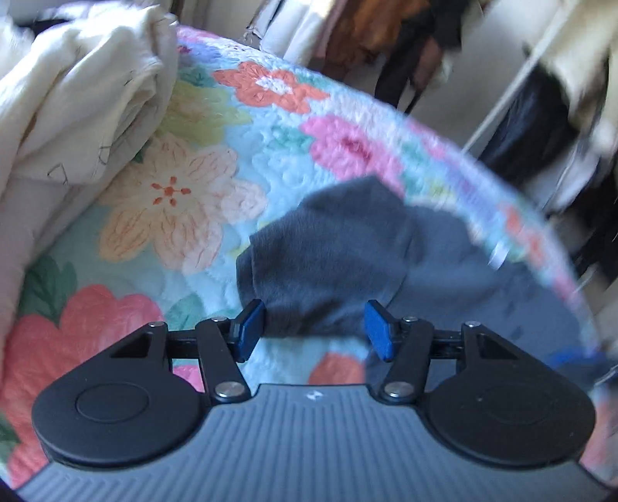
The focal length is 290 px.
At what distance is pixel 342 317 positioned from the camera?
0.631 feet

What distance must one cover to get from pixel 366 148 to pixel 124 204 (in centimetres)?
30.6

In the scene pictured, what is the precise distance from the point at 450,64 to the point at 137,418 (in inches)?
37.21

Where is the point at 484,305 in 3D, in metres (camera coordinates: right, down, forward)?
(0.192, 0.073, 0.279)

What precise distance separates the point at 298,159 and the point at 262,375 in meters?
0.216

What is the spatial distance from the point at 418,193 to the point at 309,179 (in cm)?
16.9

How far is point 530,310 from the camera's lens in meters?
0.320

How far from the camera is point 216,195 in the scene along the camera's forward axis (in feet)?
0.747

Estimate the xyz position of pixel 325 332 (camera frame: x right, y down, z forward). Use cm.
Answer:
(0.9, 6.3, 19.0)

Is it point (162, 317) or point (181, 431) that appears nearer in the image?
point (181, 431)

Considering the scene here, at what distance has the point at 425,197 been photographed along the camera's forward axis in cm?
37.2

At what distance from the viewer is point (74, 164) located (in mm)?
124

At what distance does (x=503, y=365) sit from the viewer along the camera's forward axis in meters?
0.061

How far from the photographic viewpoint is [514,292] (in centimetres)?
32.6

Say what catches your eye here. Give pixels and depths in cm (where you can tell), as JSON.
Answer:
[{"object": "flowered quilt", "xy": [181, 201], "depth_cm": 21.1}, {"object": "rack", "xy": [386, 34], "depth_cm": 64.0}, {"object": "dark grey garment", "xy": [331, 254]}, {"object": "rumpled cream blanket", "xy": [73, 100]}]

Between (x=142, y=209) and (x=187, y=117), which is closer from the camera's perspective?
(x=142, y=209)

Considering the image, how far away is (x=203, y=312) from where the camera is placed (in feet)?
0.550
